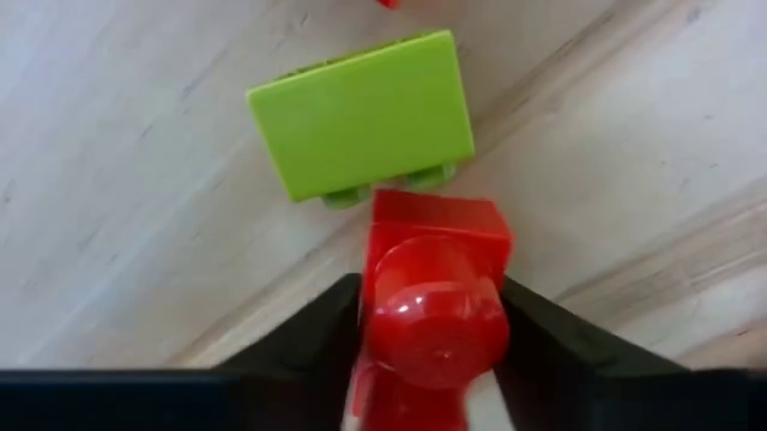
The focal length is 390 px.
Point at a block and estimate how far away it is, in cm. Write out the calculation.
Position in the image: (363, 117)
Edges: (271, 155), (464, 99)
Size in the image = √((464 − 271)² + (155 − 99)²) = 201 px
Real size ≈ 3.1 cm
Distance = focal length × real size / size in the image = 390 × 3.1 / 201 = 6.0 cm
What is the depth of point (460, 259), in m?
0.078
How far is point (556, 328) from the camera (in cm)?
7.1
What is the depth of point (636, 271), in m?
0.106
